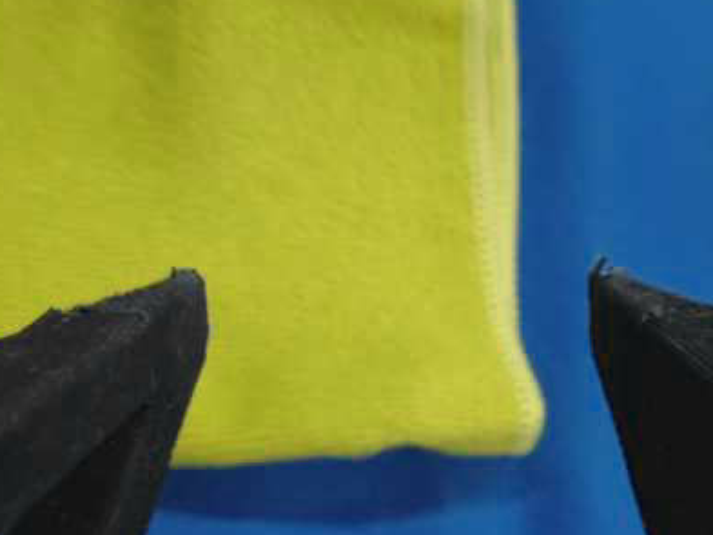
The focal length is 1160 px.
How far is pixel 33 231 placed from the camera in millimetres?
256

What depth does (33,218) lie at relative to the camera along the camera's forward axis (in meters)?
0.257

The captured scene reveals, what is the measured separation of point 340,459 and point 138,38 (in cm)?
10.6

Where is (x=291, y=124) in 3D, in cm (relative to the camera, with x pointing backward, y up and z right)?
(-26.6, 3.3, -1.5)

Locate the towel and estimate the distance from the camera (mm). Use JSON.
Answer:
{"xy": [195, 140], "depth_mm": 263}

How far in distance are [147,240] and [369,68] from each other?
2.57 inches

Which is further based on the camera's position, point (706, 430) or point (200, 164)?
point (200, 164)

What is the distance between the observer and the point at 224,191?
0.261m

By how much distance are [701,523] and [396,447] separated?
13.8cm

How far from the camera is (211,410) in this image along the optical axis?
0.246 meters

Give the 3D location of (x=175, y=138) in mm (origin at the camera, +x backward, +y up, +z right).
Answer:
(-263, 29, -41)

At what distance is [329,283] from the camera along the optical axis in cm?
25.6

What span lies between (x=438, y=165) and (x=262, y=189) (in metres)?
0.041

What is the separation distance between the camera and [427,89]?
10.68 inches

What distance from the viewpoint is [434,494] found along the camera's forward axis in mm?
250

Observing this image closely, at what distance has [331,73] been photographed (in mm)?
270

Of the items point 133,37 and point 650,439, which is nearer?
point 650,439

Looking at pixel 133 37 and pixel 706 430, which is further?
pixel 133 37
